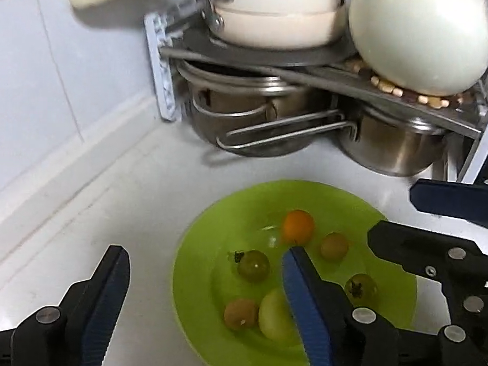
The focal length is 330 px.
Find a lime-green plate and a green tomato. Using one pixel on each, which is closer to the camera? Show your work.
Lime-green plate: at (210, 228), depth: about 31.3 cm
Green tomato: at (253, 266), depth: about 27.2 cm
Compare the depths: 27.2 < 31.3
Closer: green tomato
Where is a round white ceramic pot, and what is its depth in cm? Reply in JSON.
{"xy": [420, 26], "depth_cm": 20.8}
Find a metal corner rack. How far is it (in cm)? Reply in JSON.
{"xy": [316, 63], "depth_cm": 30.4}
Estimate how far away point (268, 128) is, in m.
0.342
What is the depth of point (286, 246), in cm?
30.3
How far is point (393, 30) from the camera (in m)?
0.226
